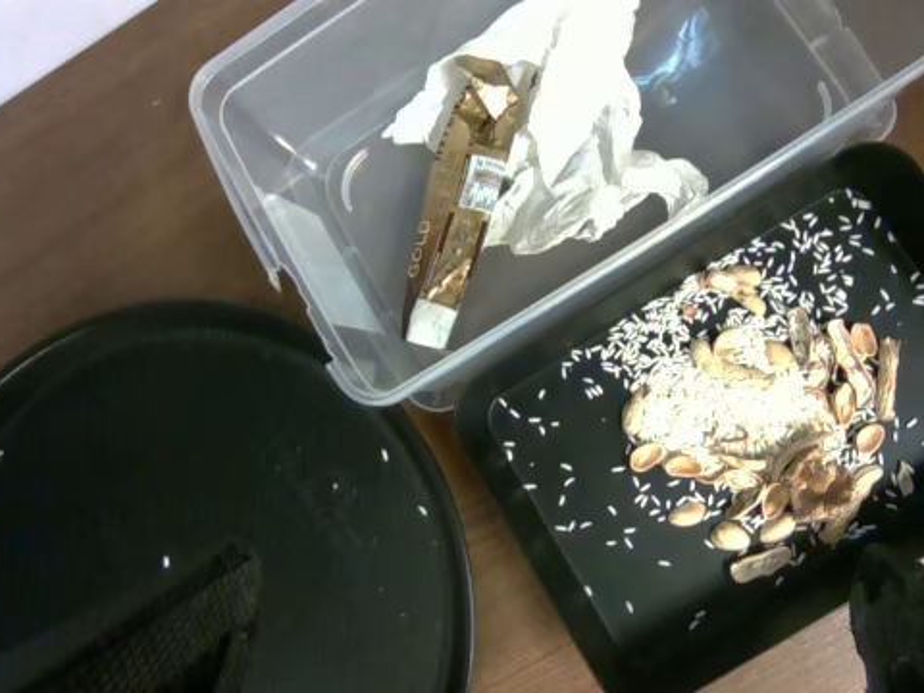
Question: Would lining up on the shallow black rectangular tray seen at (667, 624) mean heading right? Answer yes or no.
Answer: yes

Question: how far do the fingers have to go forward to get to the shallow black rectangular tray
(Unit: cm)
Answer: 17.3 cm

